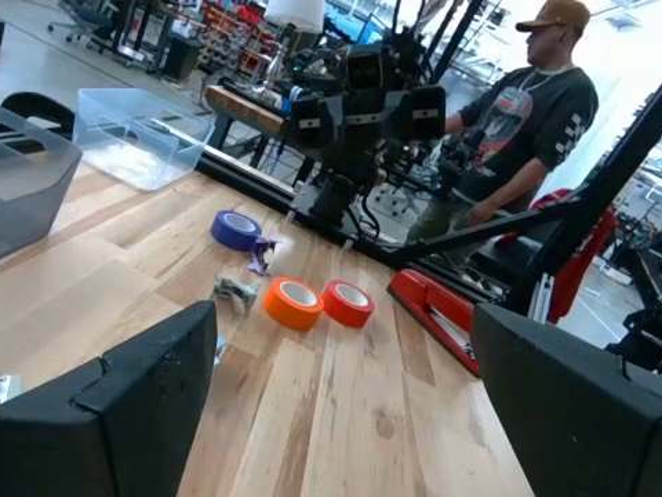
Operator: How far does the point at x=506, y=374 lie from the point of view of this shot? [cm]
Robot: 9.4 cm
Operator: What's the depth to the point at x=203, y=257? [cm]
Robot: 50.0 cm
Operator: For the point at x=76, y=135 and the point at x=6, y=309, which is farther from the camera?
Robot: The point at x=76, y=135
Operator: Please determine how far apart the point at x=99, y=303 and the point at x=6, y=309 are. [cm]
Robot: 6.7 cm
